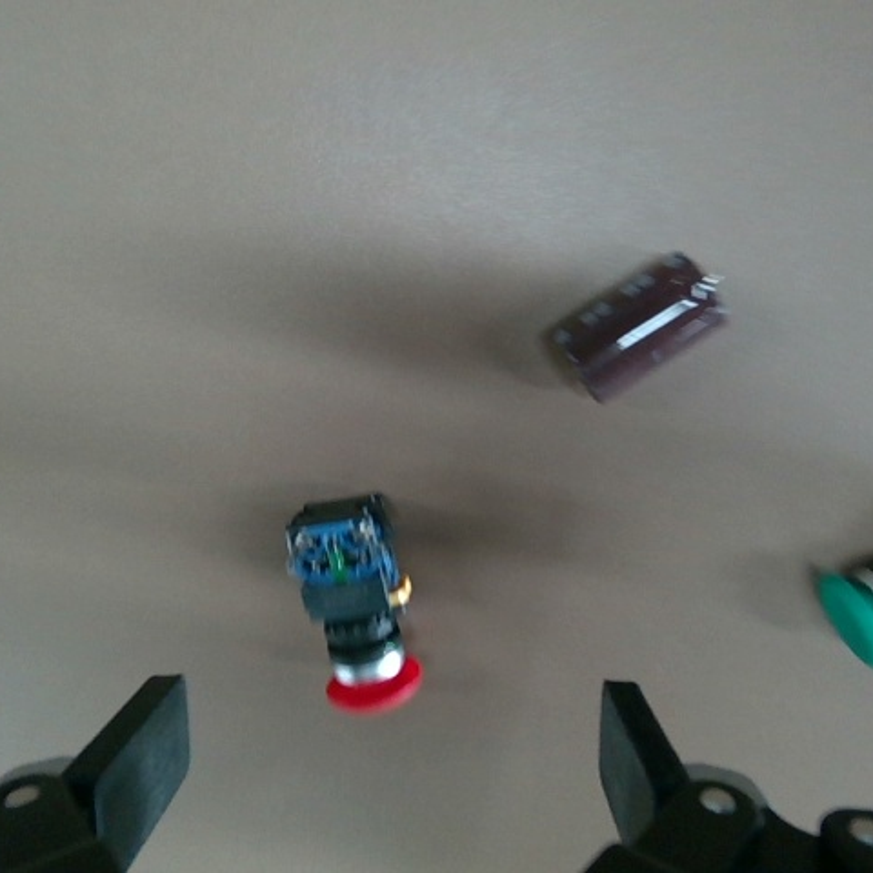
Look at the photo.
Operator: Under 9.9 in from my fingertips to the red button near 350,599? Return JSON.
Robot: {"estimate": true}
